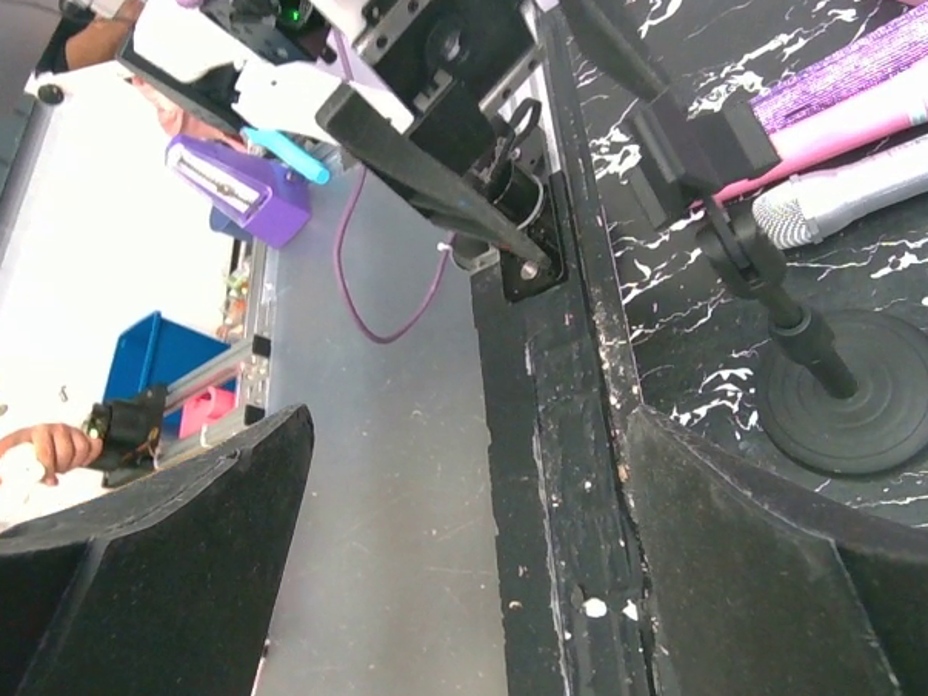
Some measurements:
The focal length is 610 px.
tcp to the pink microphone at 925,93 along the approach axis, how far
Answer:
Roughly 0.280 m
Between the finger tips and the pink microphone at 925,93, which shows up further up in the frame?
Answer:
The pink microphone at 925,93
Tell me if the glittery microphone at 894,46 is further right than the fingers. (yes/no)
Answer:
Yes
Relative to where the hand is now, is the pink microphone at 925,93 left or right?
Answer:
Right
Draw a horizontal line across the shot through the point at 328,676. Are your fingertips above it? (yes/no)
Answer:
Yes
